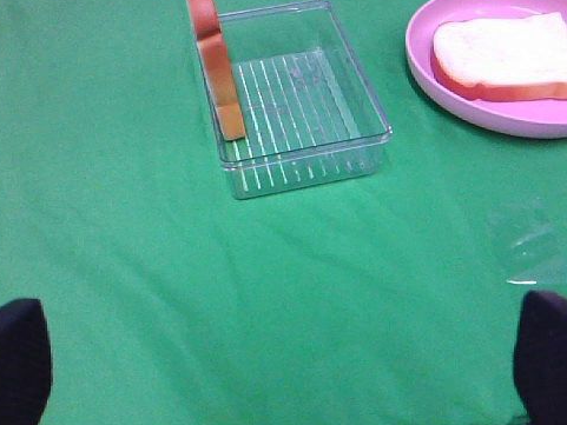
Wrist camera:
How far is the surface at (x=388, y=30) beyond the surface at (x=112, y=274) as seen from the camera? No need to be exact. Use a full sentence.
How much farther the surface at (x=388, y=30) is than the surface at (x=112, y=274) from the camera: 17cm.
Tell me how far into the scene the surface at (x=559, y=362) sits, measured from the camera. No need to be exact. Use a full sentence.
The photo places the surface at (x=559, y=362) at a depth of 10cm.
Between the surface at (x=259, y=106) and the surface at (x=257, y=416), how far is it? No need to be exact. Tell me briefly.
The surface at (x=257, y=416) and the surface at (x=259, y=106) are 28cm apart.
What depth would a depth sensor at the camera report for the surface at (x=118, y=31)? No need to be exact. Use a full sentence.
The range from the camera to the surface at (x=118, y=31) is 60cm.
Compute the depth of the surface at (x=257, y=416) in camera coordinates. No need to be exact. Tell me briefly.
The surface at (x=257, y=416) is at a depth of 36cm.
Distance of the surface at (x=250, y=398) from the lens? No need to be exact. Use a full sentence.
Along the camera's viewing axis, the surface at (x=250, y=398) is 37cm out.
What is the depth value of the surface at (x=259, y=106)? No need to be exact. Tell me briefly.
The depth at the surface at (x=259, y=106) is 53cm.
